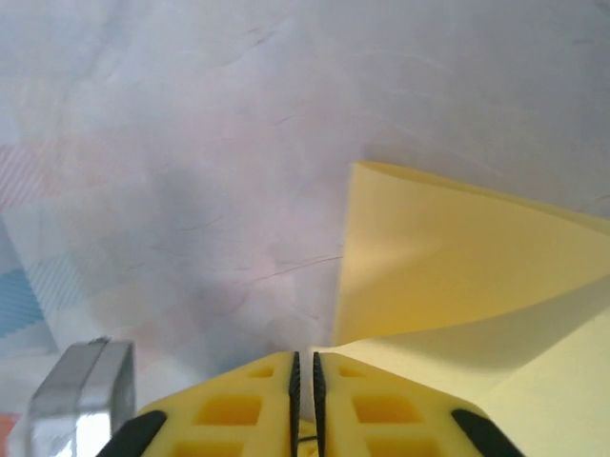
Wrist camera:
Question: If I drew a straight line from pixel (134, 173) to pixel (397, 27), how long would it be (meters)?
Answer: It comes to 0.169 meters.

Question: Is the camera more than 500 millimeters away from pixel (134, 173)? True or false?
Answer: false

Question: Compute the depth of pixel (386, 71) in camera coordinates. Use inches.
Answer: I'd estimate 4.1 inches.

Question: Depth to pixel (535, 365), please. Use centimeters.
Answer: Depth: 10.5 centimeters.

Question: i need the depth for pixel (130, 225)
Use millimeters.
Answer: About 241 millimeters.

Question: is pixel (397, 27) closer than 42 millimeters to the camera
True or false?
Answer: false

